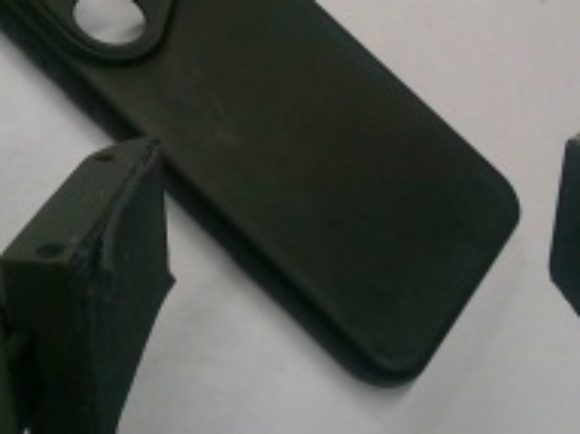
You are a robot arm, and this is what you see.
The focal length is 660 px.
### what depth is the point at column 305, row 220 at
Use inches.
6.3

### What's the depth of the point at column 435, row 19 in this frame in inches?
8.9

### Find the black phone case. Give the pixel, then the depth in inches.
column 259, row 116, 6.6 in

